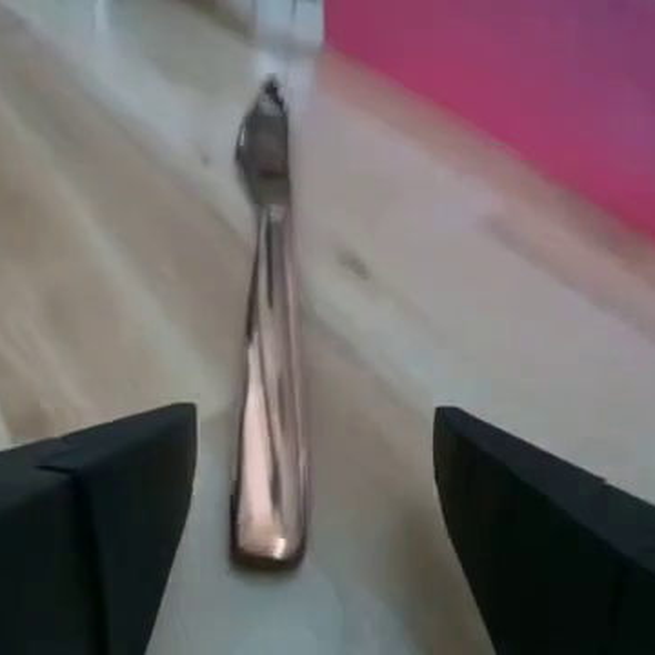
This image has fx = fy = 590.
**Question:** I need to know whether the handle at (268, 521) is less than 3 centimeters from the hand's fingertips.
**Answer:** Yep

